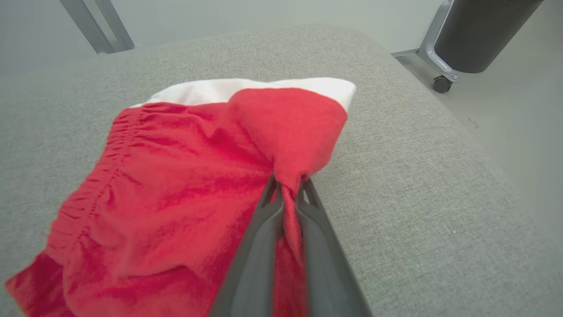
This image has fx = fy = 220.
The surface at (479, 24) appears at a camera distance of 27.9 inches.
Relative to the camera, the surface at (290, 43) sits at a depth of 11.1 inches.
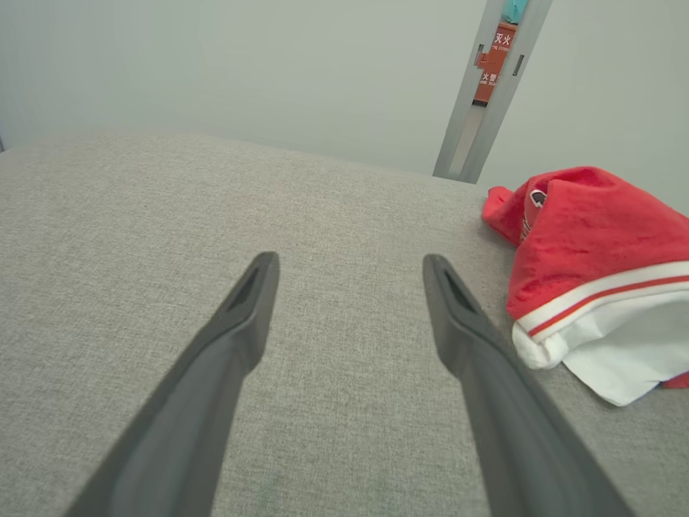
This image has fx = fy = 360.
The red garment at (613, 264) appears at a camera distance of 8.3 inches.
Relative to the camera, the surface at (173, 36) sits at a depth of 24.4 inches.
